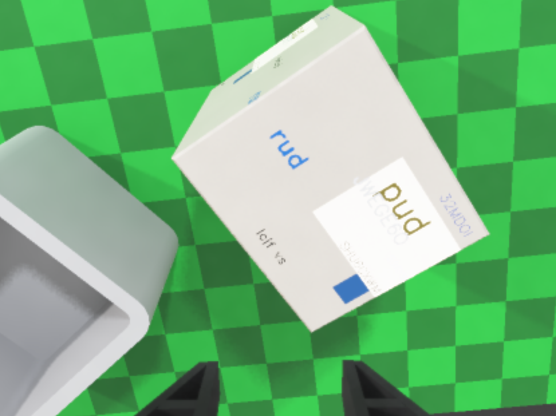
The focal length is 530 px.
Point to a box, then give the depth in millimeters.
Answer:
(326, 171), 149 millimeters

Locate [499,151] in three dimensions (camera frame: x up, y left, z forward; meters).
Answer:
(0.026, -0.103, 0.248)

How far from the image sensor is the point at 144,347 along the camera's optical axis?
0.966 ft

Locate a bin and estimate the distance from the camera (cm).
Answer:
(6,297), 27.8 cm

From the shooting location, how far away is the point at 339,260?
16.1cm

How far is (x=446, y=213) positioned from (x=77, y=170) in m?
0.161

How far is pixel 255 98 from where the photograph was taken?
0.145 m

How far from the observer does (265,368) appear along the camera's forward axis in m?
0.300

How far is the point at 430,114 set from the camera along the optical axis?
241 mm

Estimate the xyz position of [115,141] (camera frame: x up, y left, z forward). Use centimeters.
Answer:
(3.1, 7.6, 24.6)

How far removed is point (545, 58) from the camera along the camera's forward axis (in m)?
0.230

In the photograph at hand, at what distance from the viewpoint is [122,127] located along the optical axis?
244mm

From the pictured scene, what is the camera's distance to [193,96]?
238 millimetres
